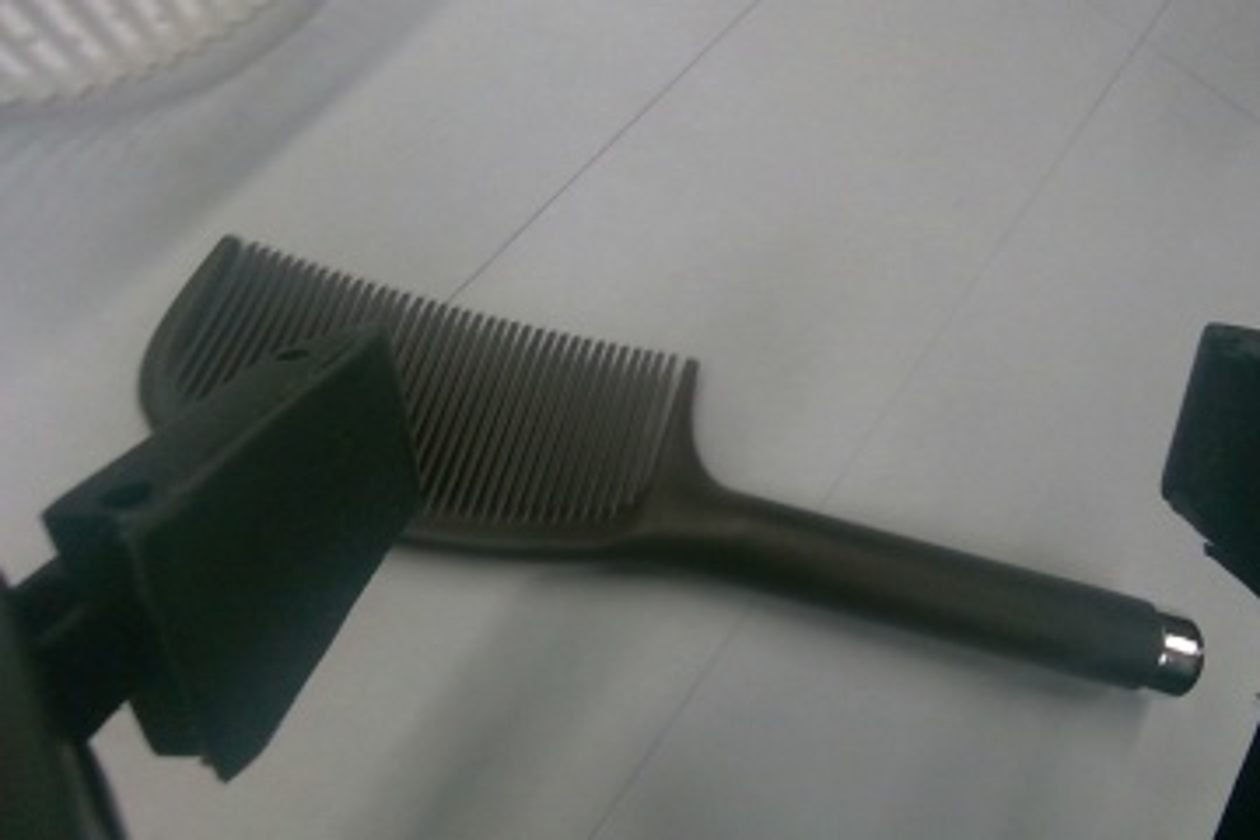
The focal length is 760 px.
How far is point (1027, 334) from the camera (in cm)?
19.0
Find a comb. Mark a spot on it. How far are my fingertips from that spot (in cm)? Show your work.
Where the fingertips would meet: pixel (775, 387), depth ≈ 10.8 cm
Comb: pixel (579, 474), depth ≈ 15.5 cm
Ahead = object depth − fingertip depth = 15.5 − 10.8 = 4.7 cm
Right of the fingertips ≈ -3.8 cm
Down from the fingertips ≈ 1.6 cm
Straight-line distance = √(ahead² + right² + down²) = √(4.7² + (-3.8)² + 1.6²) = 6.3 cm
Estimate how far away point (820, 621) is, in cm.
16.1
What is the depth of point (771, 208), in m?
0.188
